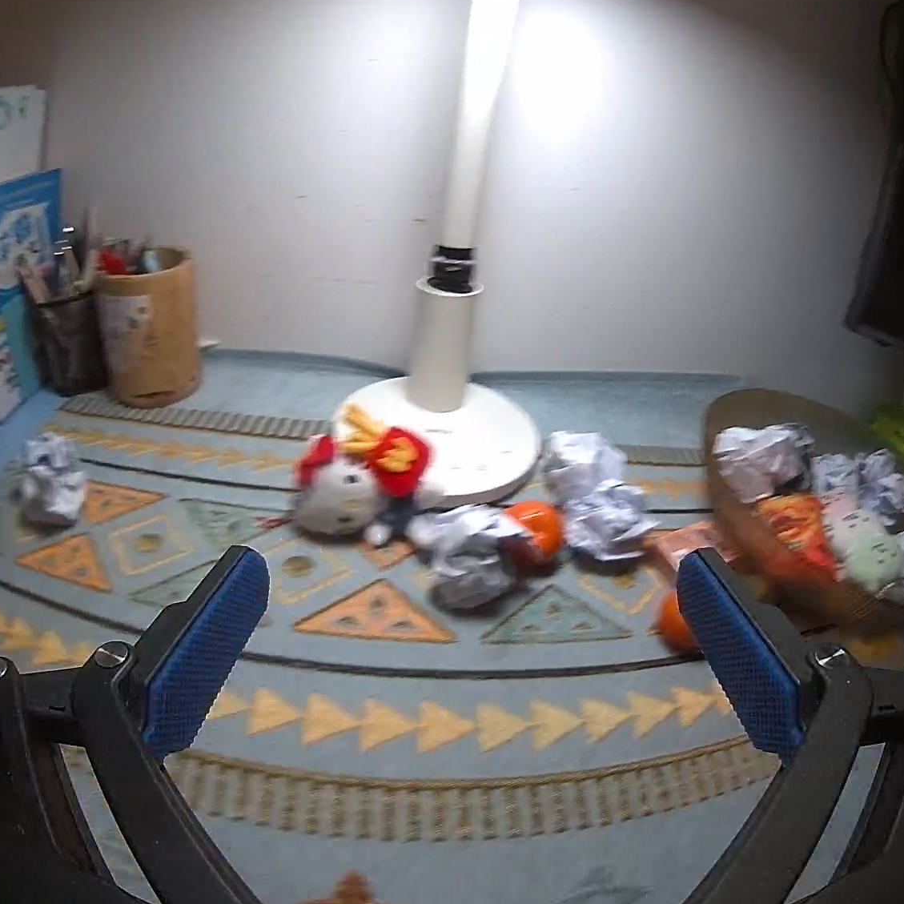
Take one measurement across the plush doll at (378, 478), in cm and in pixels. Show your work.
Physical span ~ 8.4 cm
Endpoints: (298, 462), (437, 490)
Span in the image = sqrt((437 - 298)**2 + (490 - 462)**2) = 142 px
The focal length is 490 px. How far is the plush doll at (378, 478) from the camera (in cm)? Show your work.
Distance = focal length * physical span / span in the image = 490 * 8.4 / 142 = 29.0 cm
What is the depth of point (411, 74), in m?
0.33
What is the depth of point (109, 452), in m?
0.31
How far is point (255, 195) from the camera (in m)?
0.38
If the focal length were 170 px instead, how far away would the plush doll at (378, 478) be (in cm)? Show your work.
Distance = focal length * physical span / span in the image = 170 * 8.4 / 142 = 10.1 cm
